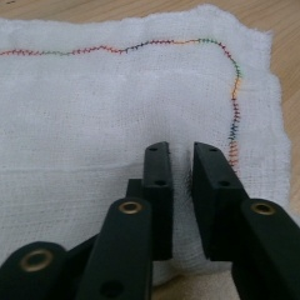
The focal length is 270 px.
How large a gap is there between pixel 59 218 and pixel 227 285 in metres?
0.063

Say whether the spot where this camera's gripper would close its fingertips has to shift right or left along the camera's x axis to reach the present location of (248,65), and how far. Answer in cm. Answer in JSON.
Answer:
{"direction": "right", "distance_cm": 4.1}

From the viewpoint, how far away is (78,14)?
0.582ft

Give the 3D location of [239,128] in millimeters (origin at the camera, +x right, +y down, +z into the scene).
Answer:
(40, -10, 121)

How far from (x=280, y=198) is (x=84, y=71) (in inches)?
4.15

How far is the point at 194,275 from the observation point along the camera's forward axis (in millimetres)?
92

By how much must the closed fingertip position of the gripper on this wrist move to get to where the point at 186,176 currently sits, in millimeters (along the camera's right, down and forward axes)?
(2, 2, -12)

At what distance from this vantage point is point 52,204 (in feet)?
0.325

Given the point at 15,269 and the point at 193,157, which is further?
the point at 193,157

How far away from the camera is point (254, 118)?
12.6 cm

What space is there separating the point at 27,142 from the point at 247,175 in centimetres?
8.7

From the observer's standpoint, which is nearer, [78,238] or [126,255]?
[126,255]

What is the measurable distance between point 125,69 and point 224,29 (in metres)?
0.065

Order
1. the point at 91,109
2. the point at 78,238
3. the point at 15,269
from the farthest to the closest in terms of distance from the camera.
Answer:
the point at 91,109 > the point at 78,238 > the point at 15,269

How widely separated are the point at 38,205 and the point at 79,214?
15 millimetres

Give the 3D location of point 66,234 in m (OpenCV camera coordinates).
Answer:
(-0.030, 0.030, 0.097)

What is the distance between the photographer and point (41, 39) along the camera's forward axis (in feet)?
0.460

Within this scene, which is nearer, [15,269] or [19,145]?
[15,269]

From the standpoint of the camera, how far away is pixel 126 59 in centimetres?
14.0

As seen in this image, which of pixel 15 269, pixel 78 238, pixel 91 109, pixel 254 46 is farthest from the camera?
pixel 254 46

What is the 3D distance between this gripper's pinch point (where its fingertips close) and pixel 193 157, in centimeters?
1.2

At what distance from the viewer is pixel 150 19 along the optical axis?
155mm

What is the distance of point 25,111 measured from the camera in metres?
0.114

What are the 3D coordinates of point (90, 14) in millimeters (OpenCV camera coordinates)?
(-39, -89, 179)

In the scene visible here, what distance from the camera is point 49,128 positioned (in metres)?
0.110

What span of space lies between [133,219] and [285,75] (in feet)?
0.495

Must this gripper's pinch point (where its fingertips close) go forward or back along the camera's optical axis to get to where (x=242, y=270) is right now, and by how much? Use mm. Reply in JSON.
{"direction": "back", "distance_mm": 49}
